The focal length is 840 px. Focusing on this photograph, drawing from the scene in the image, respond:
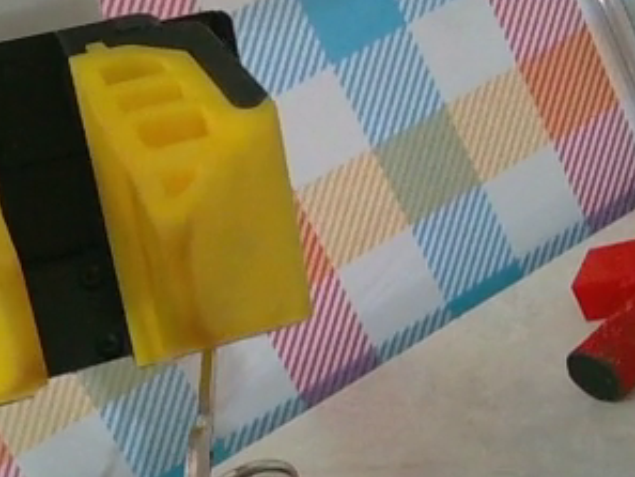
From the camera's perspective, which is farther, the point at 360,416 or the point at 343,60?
the point at 343,60

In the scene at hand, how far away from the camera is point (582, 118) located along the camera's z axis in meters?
0.91

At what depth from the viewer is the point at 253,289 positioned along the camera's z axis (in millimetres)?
105

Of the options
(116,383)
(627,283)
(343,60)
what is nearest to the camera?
(627,283)

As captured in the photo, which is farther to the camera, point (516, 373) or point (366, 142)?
point (366, 142)

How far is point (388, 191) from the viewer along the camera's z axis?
2.753ft

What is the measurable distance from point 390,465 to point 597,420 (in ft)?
0.46

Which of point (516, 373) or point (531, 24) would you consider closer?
point (516, 373)

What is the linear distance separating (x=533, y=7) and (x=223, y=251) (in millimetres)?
839

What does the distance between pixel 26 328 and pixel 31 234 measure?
76mm

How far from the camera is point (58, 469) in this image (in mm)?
752

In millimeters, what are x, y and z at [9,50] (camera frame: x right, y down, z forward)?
(-58, -36, 151)

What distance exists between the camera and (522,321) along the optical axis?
2.383 ft

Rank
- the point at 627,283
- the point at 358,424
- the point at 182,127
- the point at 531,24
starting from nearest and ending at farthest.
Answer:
the point at 182,127
the point at 627,283
the point at 358,424
the point at 531,24

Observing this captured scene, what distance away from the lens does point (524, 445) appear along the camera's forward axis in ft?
1.86

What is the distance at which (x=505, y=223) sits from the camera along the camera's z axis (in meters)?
0.89

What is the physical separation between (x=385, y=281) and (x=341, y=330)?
6.6 centimetres

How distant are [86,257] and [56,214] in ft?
0.04

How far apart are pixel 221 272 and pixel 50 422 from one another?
2.313 feet

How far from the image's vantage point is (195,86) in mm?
127

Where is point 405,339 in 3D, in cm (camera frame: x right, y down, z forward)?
(8.4, 10.0, 86.0)

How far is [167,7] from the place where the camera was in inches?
29.42

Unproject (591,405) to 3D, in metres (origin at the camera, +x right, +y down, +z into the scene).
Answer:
(0.174, 0.108, 0.578)
